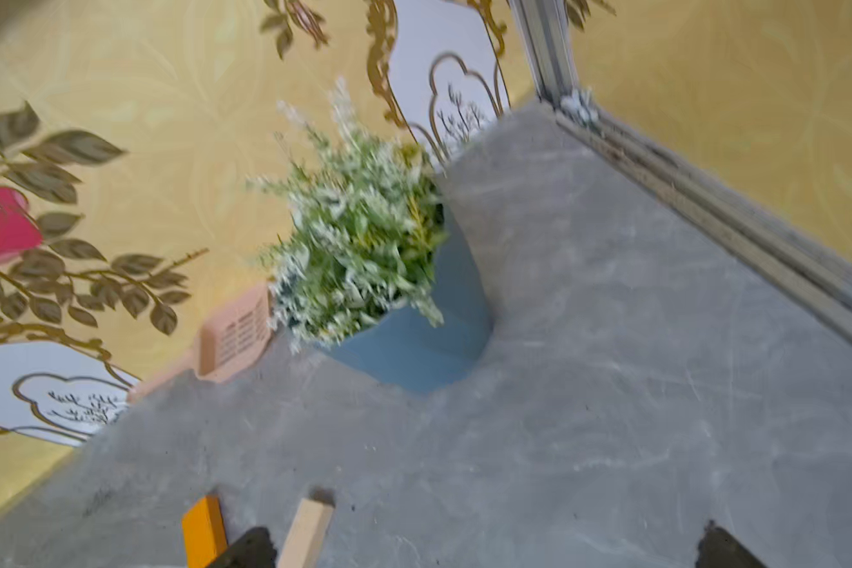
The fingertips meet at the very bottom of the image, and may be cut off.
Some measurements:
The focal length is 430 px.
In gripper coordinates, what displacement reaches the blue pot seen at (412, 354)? 44 millimetres to the left, then 74 millimetres down, then 189 millimetres forward.
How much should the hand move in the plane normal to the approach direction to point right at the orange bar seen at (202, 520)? 243 millimetres to the left, then 242 millimetres down.
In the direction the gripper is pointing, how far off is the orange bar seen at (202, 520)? About 198 millimetres.
